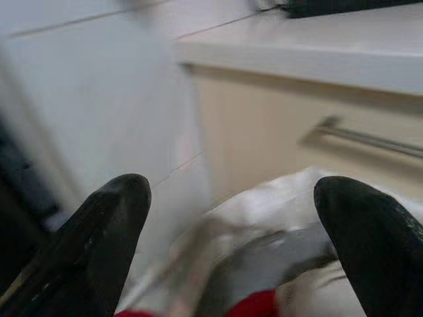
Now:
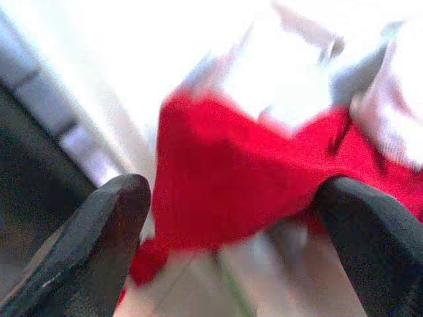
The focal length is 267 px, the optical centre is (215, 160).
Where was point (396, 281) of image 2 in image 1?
on the gripper
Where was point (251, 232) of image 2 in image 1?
on the gripper
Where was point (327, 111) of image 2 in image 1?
[262, 288]
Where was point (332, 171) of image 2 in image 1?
on the gripper
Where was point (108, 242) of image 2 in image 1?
on the gripper
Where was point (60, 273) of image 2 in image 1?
on the gripper
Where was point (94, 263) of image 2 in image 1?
on the gripper
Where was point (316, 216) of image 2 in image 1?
on the gripper
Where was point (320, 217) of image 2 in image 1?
on the gripper
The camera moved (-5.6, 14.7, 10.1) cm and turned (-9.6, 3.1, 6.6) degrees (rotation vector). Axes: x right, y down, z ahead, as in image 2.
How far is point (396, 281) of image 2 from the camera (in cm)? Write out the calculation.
In image 1: it moves with the camera, so can't triangulate
Depth ≈ 6.1 cm
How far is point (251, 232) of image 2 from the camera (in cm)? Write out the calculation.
In image 1: it moves with the camera, so can't triangulate
Depth ≈ 9.6 cm
